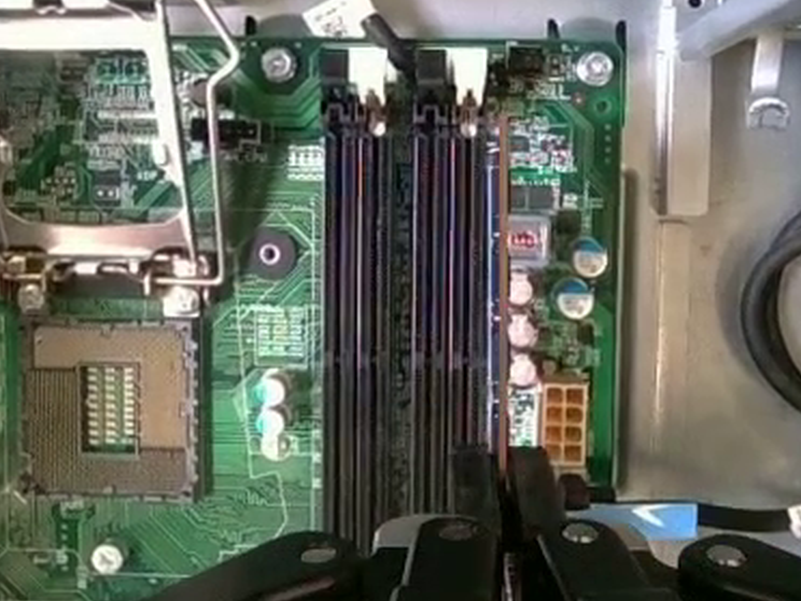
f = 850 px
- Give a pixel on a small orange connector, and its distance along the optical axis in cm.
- <565, 412>, 18.6 cm
